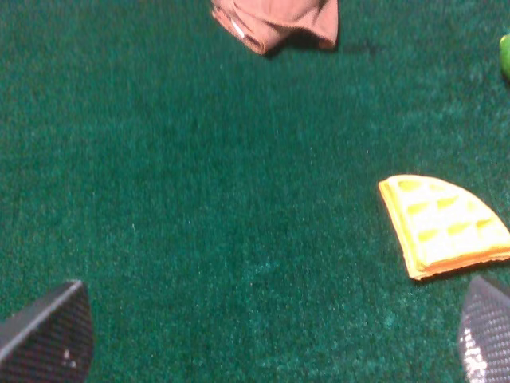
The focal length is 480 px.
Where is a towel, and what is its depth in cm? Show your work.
Position in the image: (275, 18)
Edge pixels: (224, 27), (338, 27)
Span in the image = 338 - 224 = 114 px
Physical span ≈ 11.4 cm
Distance from the camera = focal length × physical span / span in the image = 480 × 11.4 / 114 = 48.0 cm
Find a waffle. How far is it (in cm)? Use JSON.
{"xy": [442, 224], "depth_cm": 37.5}
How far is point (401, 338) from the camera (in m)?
0.373
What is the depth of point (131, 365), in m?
0.114
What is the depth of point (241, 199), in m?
0.417
